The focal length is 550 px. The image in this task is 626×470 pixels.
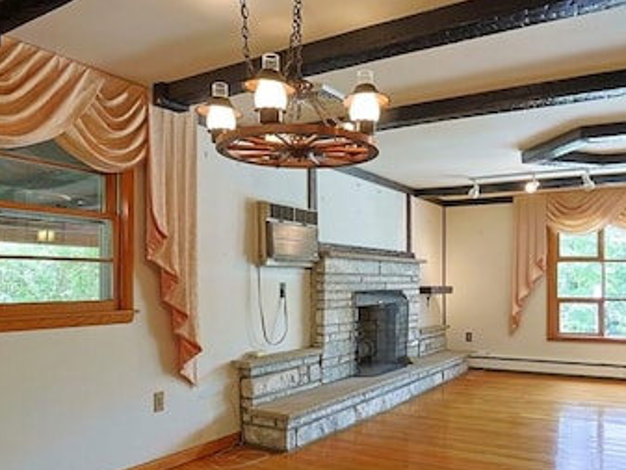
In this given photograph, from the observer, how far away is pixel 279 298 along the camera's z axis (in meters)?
4.80

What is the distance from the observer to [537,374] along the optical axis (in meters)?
6.89

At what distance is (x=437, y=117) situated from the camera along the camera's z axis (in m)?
3.84

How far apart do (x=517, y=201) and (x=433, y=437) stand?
13.3 feet

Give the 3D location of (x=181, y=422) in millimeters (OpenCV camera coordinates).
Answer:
(-900, 1307, 3834)

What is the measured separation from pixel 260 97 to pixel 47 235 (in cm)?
192

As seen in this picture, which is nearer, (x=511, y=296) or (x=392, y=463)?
(x=392, y=463)

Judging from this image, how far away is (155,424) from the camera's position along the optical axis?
12.1 ft

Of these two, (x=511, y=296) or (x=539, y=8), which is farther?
(x=511, y=296)

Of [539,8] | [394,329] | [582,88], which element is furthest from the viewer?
[394,329]

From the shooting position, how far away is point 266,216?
15.0 ft

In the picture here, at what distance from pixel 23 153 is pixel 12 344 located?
107cm

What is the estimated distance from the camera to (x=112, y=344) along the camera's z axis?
3478 millimetres

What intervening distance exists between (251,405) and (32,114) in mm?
2436

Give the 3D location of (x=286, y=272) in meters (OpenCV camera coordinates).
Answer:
(-0.21, 0.34, 4.92)

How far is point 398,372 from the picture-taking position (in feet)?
18.5

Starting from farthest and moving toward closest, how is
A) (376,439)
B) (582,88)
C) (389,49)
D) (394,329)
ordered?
(394,329) → (376,439) → (582,88) → (389,49)

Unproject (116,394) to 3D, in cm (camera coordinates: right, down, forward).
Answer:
(-120, 100, 347)

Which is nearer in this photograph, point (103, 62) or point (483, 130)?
point (103, 62)

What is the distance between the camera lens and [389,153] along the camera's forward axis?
17.4 feet

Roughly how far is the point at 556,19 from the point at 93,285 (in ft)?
9.74

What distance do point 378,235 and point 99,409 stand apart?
386cm

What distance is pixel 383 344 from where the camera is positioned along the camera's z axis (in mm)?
6306
